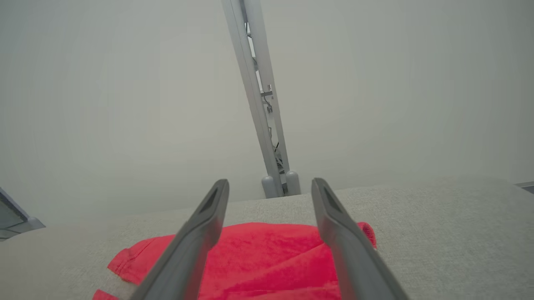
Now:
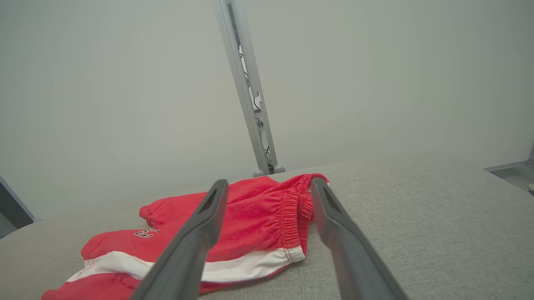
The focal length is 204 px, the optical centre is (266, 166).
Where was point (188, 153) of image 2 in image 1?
[187, 155]
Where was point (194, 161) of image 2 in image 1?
[194, 164]
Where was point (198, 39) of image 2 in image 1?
[193, 16]
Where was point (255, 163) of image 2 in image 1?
[263, 166]
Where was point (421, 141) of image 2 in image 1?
[467, 148]
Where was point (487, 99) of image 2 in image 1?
out of view
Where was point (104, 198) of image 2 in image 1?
[99, 200]
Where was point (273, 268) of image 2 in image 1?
out of view
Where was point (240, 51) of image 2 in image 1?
[247, 32]
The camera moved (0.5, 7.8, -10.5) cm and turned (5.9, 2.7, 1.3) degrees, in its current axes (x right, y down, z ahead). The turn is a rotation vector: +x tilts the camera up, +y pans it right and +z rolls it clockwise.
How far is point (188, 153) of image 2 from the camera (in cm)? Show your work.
Match in image 1: (187, 155)
Lens distortion: small
With the camera's turn undone = (187, 155) rotated by (-5.9, -2.7, -1.3) degrees = (176, 178)
Shift in y = 178 − 153 = 25 px
Pixels from centre = 178 − 166 = 12 px
Depth = (focal length × move down − pixels from centre × move ahead) / shift = (204 × 7.8 − 12 × (-10.5)) / 25 = (1591.2 − (-126)) / 25 = 1717.2 / 25 = 68.7 cm
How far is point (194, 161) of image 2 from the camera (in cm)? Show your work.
Match in image 1: (194, 164)
Lens distortion: small
With the camera's turn undone = (194, 164) rotated by (-5.9, -2.7, -1.3) degrees = (183, 187)
Shift in y = 187 − 161 = 26 px
Pixels from centre = 187 − 166 = 21 px
Depth = (focal length × move down − pixels from centre × move ahead) / shift = (204 × 7.8 − 21 × (-10.5)) / 26 = (1591.2 − (-220.5)) / 26 = 1811.7 / 26 = 69.7 cm
